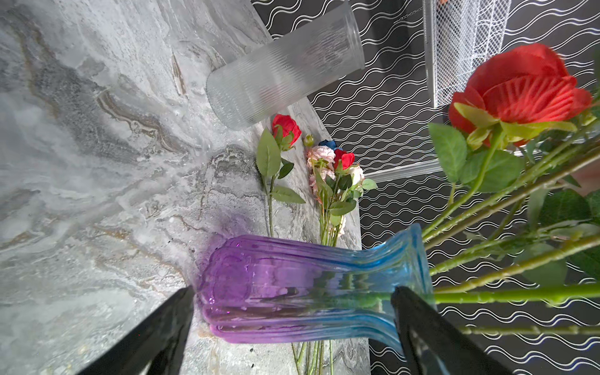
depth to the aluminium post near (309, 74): Not in frame.
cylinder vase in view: Yes.
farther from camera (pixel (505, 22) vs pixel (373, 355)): Pixel (373, 355).
